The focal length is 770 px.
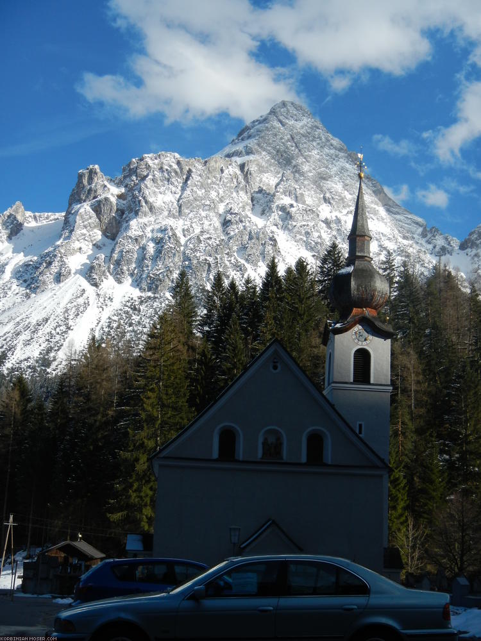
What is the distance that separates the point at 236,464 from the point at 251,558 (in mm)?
16320

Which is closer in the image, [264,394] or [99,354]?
[264,394]

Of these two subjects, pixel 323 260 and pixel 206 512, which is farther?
pixel 323 260

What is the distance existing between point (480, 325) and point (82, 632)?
223 ft

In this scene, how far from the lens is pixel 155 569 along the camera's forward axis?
41.3 ft

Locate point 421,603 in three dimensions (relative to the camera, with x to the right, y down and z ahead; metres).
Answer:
(2.08, 3.25, 8.80)

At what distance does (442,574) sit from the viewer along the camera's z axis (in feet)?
109

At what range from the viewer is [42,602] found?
84.4 ft

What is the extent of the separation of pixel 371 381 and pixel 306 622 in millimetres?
24552

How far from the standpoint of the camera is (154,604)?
8711mm

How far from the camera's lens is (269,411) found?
25.8 m

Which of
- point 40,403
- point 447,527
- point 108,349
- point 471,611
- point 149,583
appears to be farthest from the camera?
point 108,349

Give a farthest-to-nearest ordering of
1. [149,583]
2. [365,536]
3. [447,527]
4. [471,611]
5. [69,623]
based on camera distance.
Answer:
[447,527] > [365,536] > [471,611] > [149,583] > [69,623]

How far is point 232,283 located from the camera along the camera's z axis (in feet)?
225

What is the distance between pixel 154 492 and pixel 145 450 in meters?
2.41

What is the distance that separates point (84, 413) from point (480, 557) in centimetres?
3033

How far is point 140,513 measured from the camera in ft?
141

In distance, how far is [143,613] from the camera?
8.66 meters

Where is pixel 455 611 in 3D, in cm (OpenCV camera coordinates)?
(560, 757, 1998)

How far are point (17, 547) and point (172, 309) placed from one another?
24.6 meters

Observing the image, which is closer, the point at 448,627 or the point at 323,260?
the point at 448,627

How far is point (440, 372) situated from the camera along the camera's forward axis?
6181 cm

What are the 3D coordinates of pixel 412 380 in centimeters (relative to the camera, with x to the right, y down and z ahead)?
(1243, 434, 5562)
